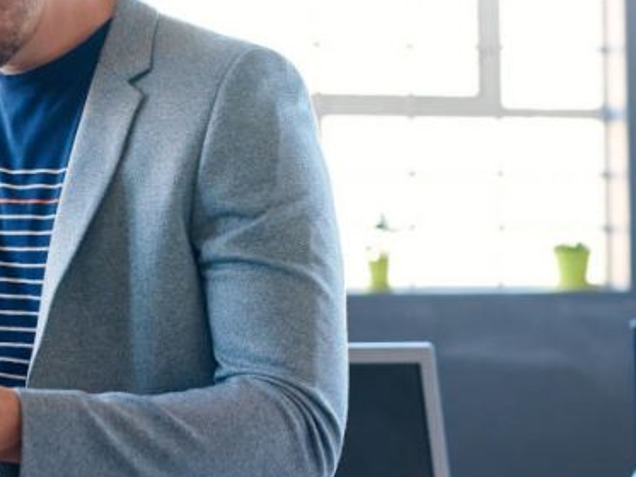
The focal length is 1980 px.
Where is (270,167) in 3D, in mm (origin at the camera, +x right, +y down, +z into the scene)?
(-40, -60, 1663)

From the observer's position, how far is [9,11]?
1698mm

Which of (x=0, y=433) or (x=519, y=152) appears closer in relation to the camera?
(x=0, y=433)

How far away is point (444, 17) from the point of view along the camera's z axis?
242 inches

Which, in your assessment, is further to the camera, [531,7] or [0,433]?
[531,7]

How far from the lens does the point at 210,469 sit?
160 cm

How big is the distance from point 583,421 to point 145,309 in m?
4.45

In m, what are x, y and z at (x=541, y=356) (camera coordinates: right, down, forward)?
(0.67, 0.36, 5.98)

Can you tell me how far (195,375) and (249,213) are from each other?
151 millimetres

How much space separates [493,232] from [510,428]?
0.62 m

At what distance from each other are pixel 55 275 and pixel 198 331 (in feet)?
0.43

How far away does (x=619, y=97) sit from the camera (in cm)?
610

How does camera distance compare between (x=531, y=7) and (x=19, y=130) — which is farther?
(x=531, y=7)

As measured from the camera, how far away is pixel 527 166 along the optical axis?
6193 millimetres

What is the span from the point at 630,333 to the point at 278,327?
180 inches

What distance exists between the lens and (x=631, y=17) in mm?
6057

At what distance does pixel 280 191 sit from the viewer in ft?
5.44

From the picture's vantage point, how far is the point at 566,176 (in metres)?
6.21

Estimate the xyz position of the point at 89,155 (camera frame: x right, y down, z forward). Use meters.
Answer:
(-0.20, -0.07, 1.69)

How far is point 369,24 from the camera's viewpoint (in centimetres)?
611

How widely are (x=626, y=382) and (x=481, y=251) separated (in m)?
0.60
